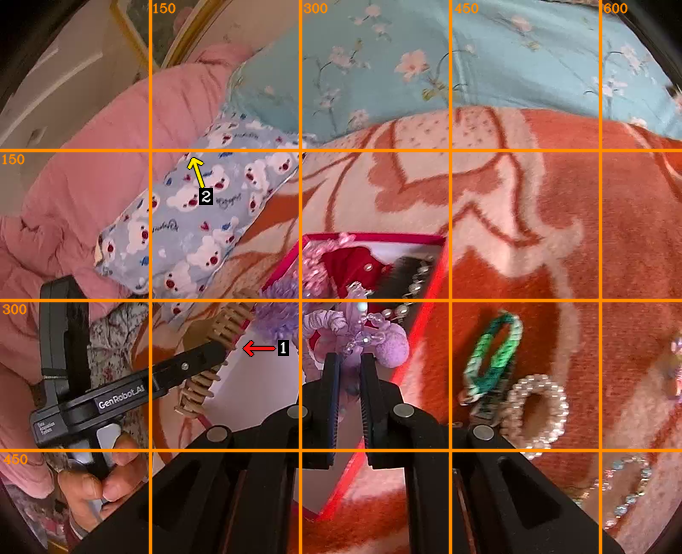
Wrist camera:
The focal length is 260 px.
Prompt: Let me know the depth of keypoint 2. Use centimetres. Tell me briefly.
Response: Depth: 46.2 centimetres.

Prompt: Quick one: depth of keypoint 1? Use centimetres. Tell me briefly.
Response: 31.3 centimetres from the camera.

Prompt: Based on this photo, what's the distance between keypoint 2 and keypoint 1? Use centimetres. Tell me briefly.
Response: Somewhere around 45.4 centimetres.

